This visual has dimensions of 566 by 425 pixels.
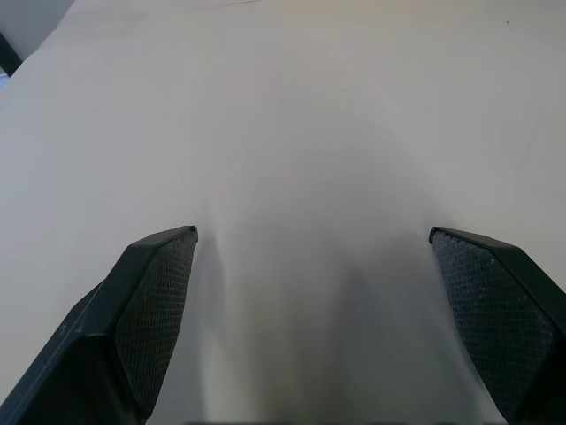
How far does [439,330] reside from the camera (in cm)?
9.0

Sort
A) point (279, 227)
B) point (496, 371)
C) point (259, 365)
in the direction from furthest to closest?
point (279, 227), point (259, 365), point (496, 371)

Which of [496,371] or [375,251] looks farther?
[375,251]

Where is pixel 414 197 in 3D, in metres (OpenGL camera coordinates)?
(0.044, 0.006, -0.118)

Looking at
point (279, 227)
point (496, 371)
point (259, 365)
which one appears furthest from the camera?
point (279, 227)

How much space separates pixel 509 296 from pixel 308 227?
2.41 inches

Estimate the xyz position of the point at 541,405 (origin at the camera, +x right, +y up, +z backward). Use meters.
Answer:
(0.046, -0.034, -0.063)

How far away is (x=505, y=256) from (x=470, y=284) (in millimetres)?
11

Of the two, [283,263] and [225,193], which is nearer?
[283,263]

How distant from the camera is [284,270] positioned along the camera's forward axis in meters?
0.10

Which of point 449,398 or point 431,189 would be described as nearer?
point 449,398

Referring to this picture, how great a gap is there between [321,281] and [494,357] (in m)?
0.05

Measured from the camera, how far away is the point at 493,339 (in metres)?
0.07

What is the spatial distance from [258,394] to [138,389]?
3.2 cm

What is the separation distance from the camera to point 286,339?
0.09 m

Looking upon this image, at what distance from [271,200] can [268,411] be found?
66 mm

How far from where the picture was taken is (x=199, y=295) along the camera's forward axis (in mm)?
103

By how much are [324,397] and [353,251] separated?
0.04m

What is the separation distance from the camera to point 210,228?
11.8cm

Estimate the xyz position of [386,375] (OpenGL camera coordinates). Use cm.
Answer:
(2.5, -3.9, -8.5)

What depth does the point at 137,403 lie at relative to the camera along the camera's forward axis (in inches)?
2.50

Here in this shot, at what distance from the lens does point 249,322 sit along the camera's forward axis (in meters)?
0.10

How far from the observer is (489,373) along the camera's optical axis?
0.07m
